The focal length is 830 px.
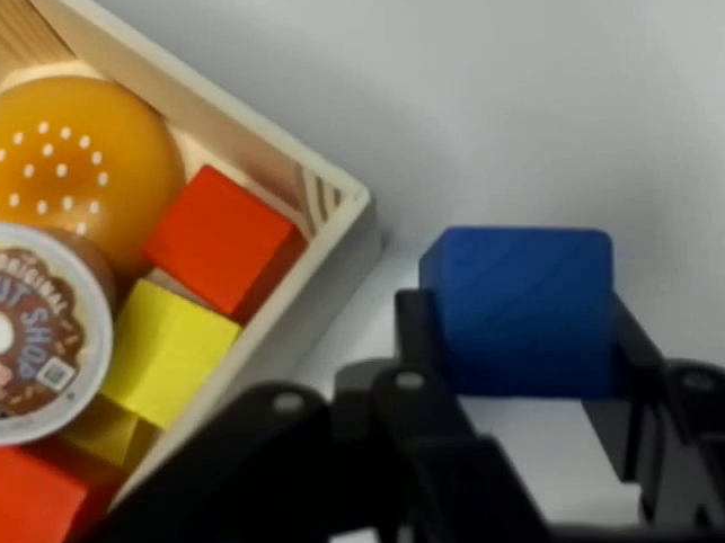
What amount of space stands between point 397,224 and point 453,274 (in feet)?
0.305

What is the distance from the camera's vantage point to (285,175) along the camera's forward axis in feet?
0.652

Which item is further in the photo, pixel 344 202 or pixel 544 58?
pixel 544 58

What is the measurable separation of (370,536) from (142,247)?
0.099m

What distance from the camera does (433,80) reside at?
247 mm

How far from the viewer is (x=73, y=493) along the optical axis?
183 mm

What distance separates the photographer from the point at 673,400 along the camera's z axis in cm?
12.2

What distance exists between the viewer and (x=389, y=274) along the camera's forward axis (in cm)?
23.5

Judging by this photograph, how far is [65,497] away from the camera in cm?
18.2

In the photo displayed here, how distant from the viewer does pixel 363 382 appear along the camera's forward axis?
0.453 ft

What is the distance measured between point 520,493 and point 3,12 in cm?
19.4

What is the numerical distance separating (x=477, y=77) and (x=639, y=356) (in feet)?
0.428

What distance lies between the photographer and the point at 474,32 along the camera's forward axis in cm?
24.9

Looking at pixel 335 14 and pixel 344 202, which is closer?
pixel 344 202

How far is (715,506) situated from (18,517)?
0.147m

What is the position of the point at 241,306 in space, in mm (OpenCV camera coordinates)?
(-30, 9, 204)

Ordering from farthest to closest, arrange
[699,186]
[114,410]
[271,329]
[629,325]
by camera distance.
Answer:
[699,186] → [114,410] → [271,329] → [629,325]

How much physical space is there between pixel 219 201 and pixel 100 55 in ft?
0.176

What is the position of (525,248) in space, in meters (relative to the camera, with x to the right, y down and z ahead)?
(0.029, -0.004, 0.146)

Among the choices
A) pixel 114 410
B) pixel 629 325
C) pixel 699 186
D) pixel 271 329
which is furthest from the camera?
pixel 699 186

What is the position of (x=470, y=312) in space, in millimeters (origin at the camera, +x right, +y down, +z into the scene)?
(19, 7, 145)

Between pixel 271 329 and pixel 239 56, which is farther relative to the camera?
pixel 239 56

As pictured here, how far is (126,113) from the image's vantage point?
22.9cm
